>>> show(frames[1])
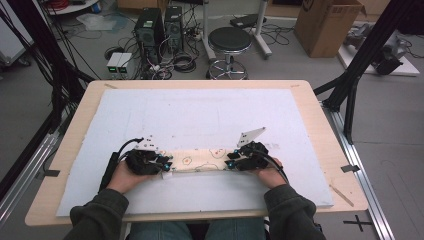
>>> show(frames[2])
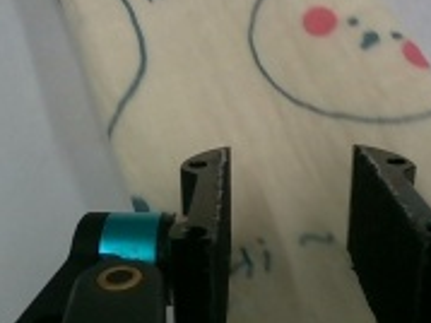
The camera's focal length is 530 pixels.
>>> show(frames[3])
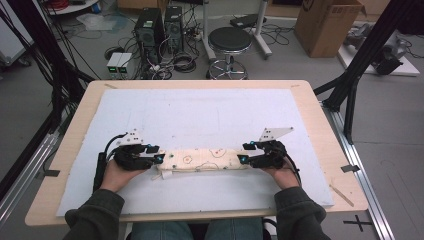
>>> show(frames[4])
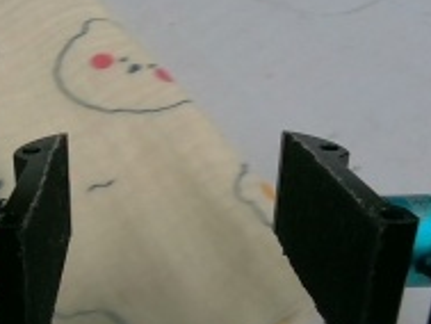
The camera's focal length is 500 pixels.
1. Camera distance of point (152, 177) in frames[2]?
11.0 cm.
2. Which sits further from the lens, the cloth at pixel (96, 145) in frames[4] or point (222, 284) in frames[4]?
The cloth at pixel (96, 145) in frames[4].
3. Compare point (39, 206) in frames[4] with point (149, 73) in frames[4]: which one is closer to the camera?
Point (39, 206) in frames[4].
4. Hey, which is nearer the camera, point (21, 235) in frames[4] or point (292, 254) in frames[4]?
Point (21, 235) in frames[4].
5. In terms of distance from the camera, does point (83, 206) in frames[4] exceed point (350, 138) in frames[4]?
No.
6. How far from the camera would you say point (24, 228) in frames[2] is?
12.7 cm.
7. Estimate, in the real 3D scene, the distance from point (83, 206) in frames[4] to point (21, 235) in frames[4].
6.0 cm.
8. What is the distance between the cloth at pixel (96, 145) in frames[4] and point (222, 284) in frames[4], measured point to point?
6.1 cm.
